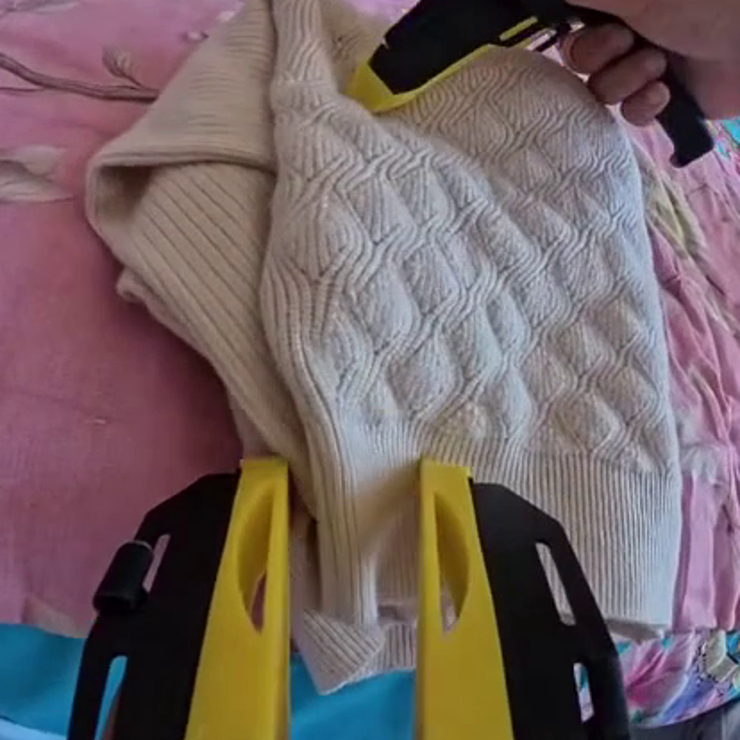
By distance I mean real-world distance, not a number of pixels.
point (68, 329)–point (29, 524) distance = 3 inches
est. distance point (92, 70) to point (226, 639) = 12 inches
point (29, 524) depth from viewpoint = 6 inches
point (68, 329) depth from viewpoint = 7 inches
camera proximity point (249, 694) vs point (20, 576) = Point (249, 694)
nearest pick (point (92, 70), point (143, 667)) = Point (143, 667)
